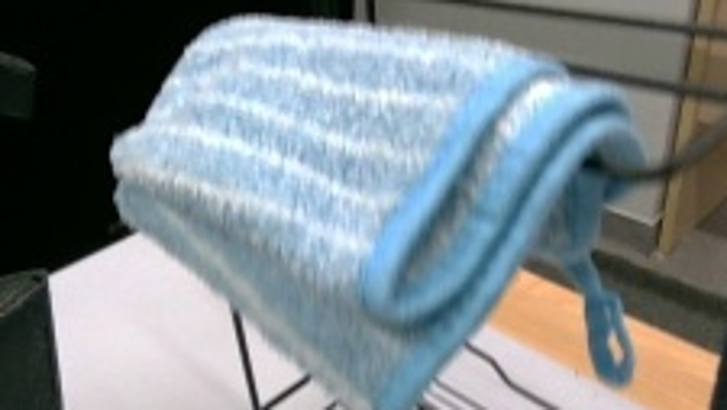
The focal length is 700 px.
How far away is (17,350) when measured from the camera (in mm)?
80

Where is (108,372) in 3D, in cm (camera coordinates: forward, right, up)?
(49.9, -18.8, -12.3)

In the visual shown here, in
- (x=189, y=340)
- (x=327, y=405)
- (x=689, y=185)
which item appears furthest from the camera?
(x=689, y=185)

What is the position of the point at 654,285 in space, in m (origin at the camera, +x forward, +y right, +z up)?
(1.502, 0.608, -0.171)

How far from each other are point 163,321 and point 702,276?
1.307 meters

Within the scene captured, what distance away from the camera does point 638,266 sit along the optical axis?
156.3 cm

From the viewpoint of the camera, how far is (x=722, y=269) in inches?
60.13

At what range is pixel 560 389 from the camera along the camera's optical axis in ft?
1.506

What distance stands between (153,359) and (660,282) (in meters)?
1.268

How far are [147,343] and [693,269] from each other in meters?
1.332

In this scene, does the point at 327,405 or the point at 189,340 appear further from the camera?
the point at 189,340

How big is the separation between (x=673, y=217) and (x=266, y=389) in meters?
1.303

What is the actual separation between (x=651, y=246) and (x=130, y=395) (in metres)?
1.364

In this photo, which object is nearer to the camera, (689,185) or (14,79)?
(14,79)

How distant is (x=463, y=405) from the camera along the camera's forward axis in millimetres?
451

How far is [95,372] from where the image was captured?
19.69 inches

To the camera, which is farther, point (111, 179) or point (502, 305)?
point (111, 179)

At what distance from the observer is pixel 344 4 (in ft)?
5.089

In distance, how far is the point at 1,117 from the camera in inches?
53.72

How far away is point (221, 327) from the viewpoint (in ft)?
1.763

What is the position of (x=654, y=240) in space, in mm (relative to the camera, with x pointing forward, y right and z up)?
(1576, 635, -80)

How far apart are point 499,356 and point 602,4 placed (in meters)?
1.131

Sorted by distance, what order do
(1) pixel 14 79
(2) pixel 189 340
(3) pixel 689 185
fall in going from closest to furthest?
(1) pixel 14 79 → (2) pixel 189 340 → (3) pixel 689 185
